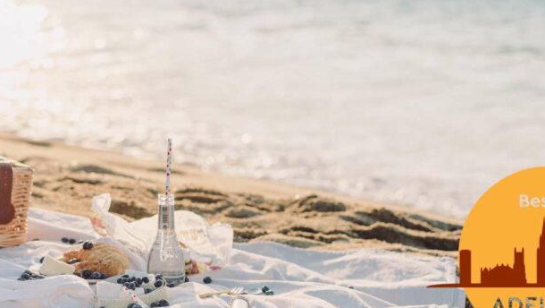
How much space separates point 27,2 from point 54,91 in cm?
522

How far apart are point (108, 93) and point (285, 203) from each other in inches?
139

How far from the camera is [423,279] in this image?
381 cm

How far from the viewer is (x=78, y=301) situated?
3.08 metres

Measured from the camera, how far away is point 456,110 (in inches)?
308

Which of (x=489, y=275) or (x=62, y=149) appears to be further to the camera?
(x=62, y=149)

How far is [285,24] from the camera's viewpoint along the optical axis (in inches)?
441

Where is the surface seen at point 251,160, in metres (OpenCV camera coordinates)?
(-0.16, 0.05, 6.67)

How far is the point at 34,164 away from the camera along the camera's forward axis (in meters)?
5.84

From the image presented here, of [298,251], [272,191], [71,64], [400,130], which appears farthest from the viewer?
[71,64]

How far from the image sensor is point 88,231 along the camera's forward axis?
4.06 m

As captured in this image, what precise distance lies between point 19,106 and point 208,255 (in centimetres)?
479

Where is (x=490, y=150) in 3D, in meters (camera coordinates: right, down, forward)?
(1.68, -0.03, 6.91)

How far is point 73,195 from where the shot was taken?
5.17 metres

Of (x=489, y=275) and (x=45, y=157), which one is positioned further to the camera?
(x=45, y=157)

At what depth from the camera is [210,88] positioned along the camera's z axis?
841 centimetres

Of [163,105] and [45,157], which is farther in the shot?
[163,105]

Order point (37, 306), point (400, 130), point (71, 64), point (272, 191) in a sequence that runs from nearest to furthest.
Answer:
point (37, 306) < point (272, 191) < point (400, 130) < point (71, 64)

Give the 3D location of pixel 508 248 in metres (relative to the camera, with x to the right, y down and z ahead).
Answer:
(0.91, 0.36, 3.45)

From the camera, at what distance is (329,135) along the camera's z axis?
7.14 meters

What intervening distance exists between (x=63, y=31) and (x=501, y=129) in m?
5.78

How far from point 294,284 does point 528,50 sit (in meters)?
7.10

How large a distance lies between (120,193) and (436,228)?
1.82m
